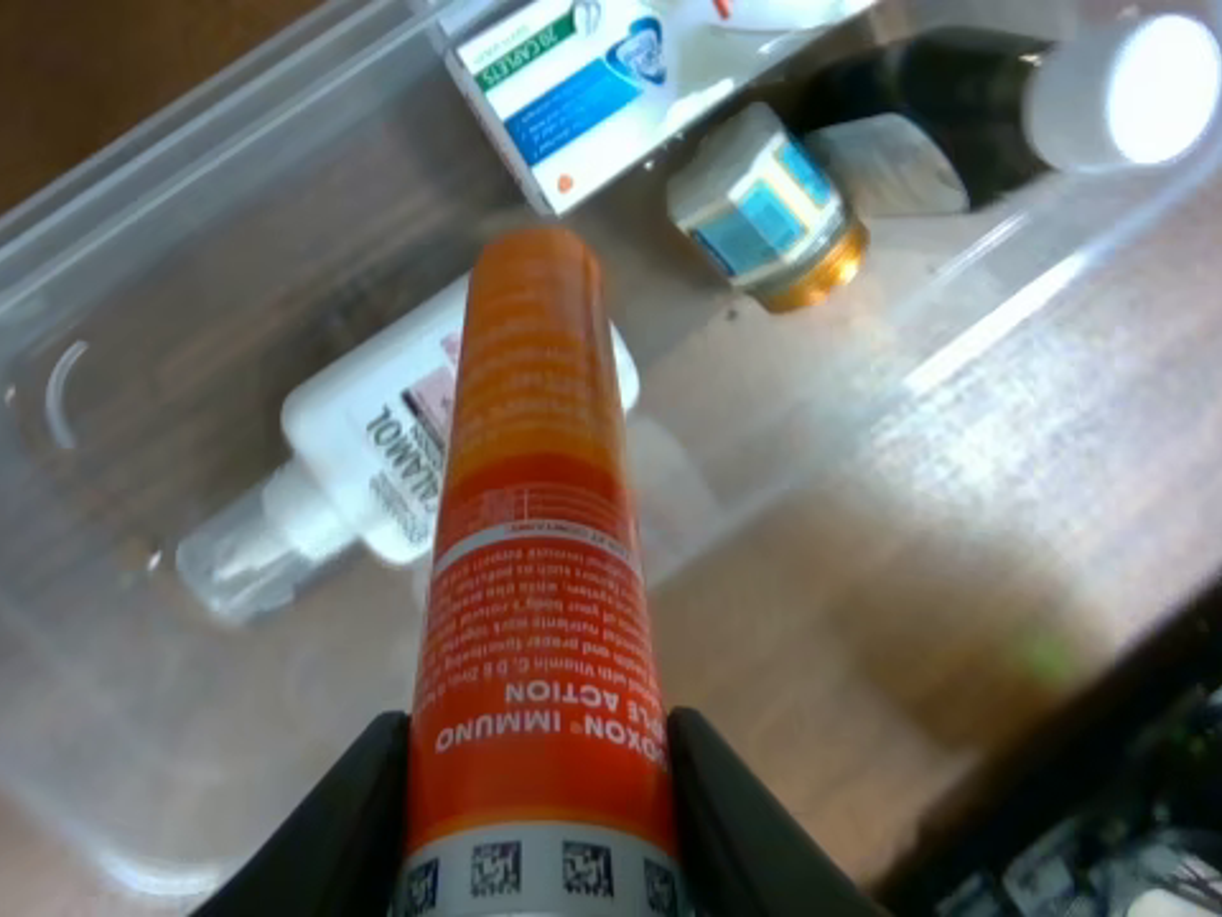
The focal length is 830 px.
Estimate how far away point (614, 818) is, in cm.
7.2
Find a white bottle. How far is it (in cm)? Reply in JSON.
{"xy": [367, 416], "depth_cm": 22.9}
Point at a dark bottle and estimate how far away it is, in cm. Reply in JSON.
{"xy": [966, 110], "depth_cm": 20.2}
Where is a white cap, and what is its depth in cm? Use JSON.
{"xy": [1123, 90], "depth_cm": 16.7}
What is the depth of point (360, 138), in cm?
24.4
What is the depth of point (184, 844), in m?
0.28
